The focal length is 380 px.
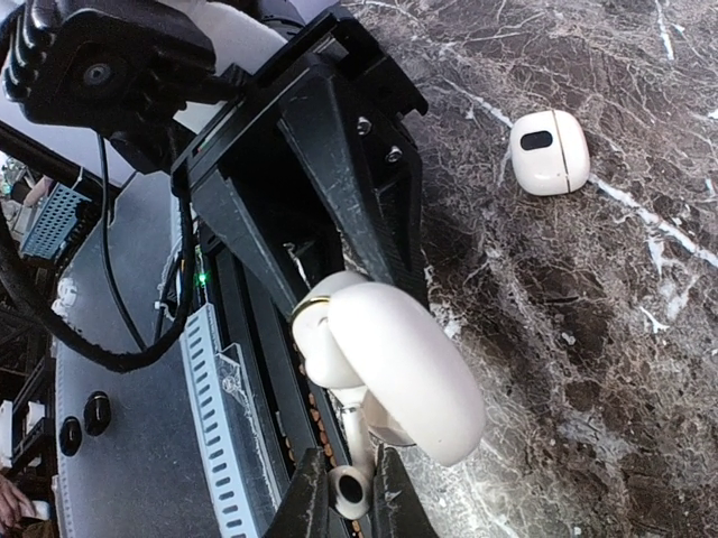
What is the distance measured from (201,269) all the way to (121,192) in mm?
347

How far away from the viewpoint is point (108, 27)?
0.199 feet

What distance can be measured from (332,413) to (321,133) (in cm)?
17.1

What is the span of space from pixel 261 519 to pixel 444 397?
0.211 metres

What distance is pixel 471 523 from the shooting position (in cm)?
15.7

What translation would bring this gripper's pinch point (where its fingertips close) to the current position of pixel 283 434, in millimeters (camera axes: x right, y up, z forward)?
(-44, -58, 146)

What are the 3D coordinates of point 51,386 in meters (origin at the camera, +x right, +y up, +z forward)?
(-0.504, -0.197, 0.498)

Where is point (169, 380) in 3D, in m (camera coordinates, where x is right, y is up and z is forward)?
(-0.161, -0.100, 0.313)

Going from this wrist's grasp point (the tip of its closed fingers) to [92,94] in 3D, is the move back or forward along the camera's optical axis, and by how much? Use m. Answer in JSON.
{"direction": "back", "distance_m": 0.019}

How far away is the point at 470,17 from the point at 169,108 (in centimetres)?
30.0

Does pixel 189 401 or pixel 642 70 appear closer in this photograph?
pixel 642 70

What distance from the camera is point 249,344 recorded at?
0.276 meters

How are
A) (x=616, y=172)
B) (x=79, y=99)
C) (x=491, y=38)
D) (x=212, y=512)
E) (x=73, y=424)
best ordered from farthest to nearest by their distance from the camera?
(x=73, y=424) > (x=491, y=38) > (x=212, y=512) > (x=616, y=172) > (x=79, y=99)

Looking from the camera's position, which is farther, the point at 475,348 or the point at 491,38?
the point at 491,38

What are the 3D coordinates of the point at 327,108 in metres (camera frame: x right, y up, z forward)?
(-0.006, 0.046, 0.103)

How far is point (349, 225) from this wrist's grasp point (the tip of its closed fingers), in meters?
0.065

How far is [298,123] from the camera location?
0.108m

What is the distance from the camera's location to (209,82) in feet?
0.349

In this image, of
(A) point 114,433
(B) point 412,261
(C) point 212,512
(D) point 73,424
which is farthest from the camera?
(D) point 73,424

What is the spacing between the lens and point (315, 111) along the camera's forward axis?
0.345 feet

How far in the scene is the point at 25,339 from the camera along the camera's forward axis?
236.0 centimetres

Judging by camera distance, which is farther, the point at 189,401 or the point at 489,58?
the point at 189,401

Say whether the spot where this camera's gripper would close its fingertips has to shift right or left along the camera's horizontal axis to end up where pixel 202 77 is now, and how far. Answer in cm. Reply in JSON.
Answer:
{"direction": "left", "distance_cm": 4.1}

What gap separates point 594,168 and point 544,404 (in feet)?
0.438

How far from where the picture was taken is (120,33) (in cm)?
6.4

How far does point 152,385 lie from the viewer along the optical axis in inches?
12.83

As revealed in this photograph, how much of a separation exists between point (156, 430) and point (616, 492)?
0.349m
